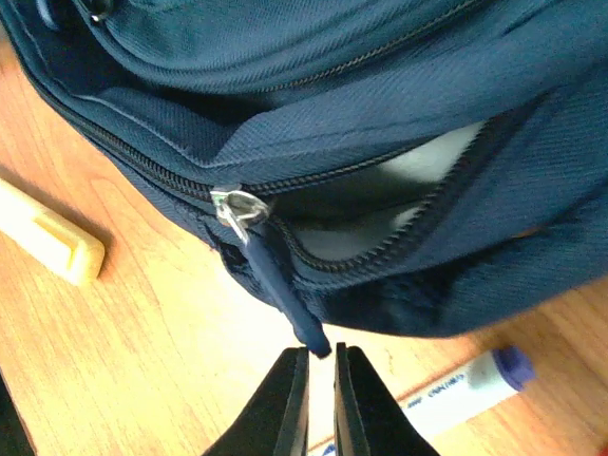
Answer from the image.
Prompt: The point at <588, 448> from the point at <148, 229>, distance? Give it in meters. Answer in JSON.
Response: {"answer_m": 0.180}

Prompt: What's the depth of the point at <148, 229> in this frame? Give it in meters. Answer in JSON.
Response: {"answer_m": 0.192}

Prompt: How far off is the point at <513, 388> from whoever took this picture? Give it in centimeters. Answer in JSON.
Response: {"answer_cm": 11.3}

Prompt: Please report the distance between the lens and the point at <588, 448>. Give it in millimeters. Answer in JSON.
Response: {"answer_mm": 111}

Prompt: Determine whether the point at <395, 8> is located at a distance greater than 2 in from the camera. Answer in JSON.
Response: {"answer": true}

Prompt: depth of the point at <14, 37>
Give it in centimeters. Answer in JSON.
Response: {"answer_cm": 13.9}

